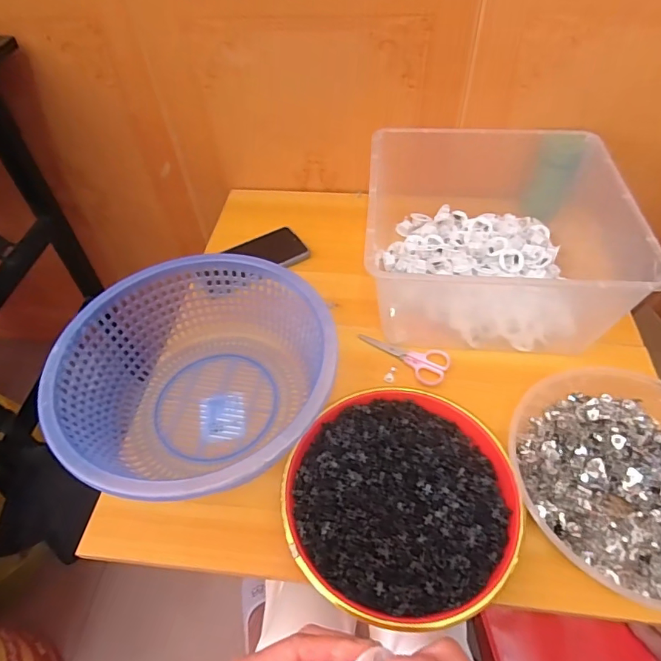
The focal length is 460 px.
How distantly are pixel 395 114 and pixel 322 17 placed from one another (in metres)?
0.16

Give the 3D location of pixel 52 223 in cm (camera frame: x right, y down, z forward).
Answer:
(-48.0, -18.5, 78.5)

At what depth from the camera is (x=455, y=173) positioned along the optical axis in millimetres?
700

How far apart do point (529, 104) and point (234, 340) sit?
1.739 feet

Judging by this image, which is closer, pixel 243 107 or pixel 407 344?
pixel 407 344

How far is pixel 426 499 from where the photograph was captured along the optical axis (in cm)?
43.1

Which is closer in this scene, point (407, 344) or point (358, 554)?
point (358, 554)

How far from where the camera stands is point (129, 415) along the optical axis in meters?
0.52

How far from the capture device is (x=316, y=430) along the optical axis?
0.47 meters

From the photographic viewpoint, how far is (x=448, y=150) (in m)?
0.68

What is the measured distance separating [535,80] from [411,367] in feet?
1.42

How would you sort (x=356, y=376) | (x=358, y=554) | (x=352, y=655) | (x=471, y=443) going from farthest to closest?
(x=356, y=376) → (x=471, y=443) → (x=358, y=554) → (x=352, y=655)

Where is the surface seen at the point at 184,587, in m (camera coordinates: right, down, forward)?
(-0.266, 0.468, 0.827)

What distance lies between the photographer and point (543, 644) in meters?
0.69

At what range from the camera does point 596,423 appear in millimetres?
468

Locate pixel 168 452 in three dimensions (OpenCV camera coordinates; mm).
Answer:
(-172, 130, 486)

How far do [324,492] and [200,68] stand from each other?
0.61 metres

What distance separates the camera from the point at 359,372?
1.779 feet

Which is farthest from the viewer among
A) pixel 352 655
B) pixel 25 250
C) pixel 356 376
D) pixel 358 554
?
pixel 25 250

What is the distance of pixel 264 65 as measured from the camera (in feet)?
2.13

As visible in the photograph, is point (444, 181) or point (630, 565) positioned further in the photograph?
point (444, 181)

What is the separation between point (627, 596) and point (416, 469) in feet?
0.65

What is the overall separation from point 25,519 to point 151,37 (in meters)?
0.80
